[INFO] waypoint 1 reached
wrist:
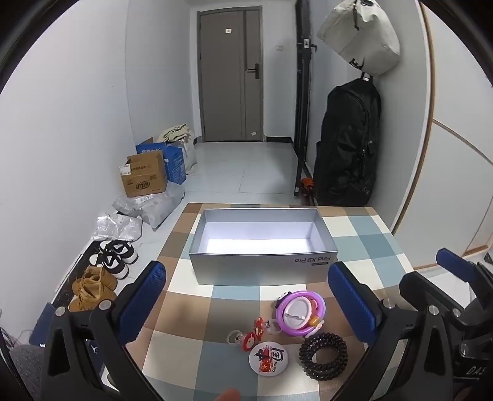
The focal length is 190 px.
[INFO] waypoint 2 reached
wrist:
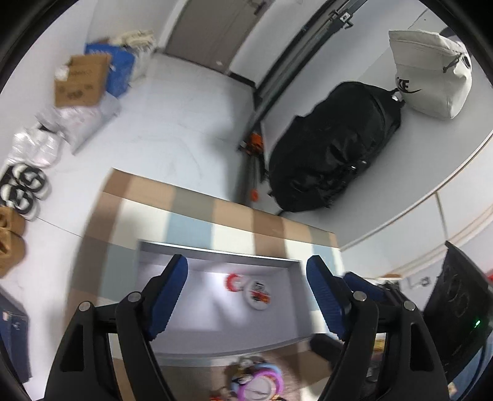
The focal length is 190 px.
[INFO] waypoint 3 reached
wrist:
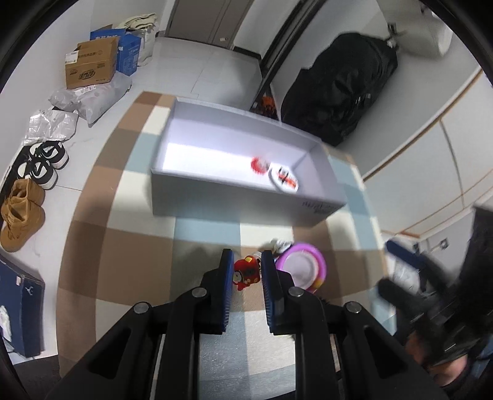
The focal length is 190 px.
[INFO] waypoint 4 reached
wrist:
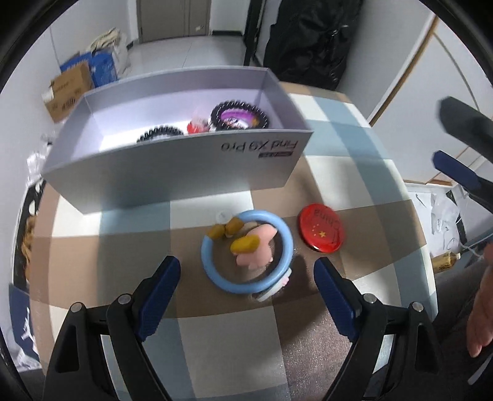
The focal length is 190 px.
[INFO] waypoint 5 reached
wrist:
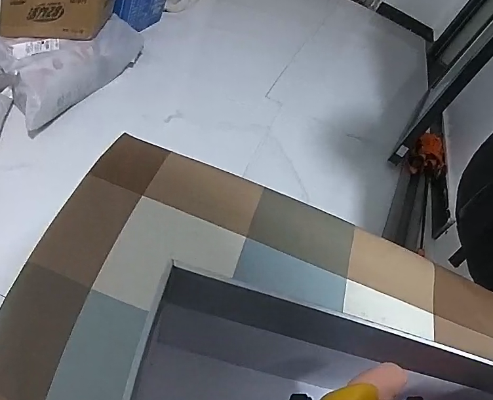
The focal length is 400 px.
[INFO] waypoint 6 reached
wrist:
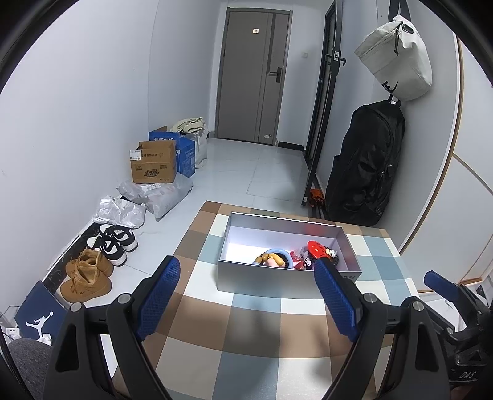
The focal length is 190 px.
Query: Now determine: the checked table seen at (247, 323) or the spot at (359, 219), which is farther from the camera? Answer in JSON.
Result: {"value": "spot at (359, 219)"}
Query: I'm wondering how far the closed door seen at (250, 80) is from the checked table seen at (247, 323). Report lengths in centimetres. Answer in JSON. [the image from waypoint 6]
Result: {"value_cm": 254.5}
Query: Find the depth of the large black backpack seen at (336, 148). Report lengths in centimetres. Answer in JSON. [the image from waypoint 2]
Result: {"value_cm": 39.3}
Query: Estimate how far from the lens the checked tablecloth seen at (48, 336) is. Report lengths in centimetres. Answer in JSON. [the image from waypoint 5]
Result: {"value_cm": 15.6}
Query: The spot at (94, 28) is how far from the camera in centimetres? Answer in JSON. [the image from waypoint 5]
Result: {"value_cm": 83.9}
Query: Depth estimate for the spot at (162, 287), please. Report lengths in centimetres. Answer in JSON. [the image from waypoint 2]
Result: {"value_cm": 7.6}
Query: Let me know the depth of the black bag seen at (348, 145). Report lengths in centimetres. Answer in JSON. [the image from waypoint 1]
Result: {"value_cm": 45.6}
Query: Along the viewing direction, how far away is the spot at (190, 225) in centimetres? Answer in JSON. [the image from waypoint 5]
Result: {"value_cm": 21.8}
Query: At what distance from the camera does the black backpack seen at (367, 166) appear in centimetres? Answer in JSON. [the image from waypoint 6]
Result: {"value_cm": 45.6}
